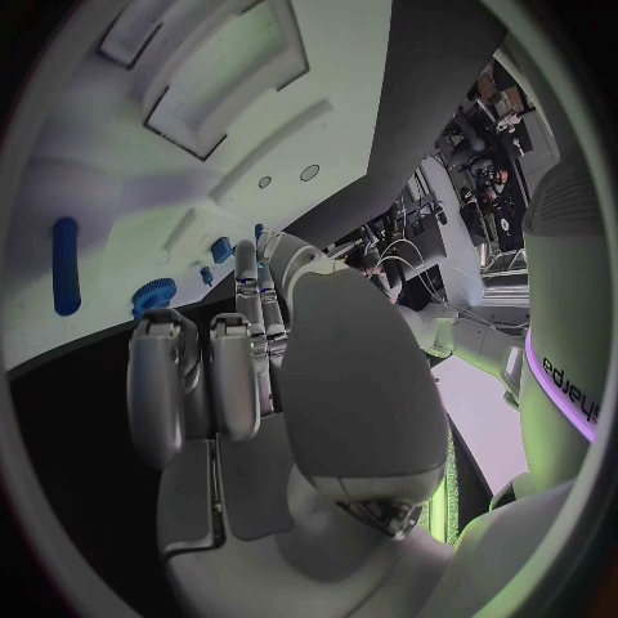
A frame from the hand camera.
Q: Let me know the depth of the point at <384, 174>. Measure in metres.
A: The point at <384, 174> sits about 0.262 metres away.
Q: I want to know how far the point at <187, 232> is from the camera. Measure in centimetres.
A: 13.2 centimetres, roughly.
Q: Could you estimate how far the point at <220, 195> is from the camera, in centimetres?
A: About 12.3 centimetres from the camera.
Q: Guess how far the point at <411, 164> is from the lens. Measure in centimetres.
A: It's roughly 25.8 centimetres from the lens.
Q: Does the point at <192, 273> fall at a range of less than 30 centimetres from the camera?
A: yes
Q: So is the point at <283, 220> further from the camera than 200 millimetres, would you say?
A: yes
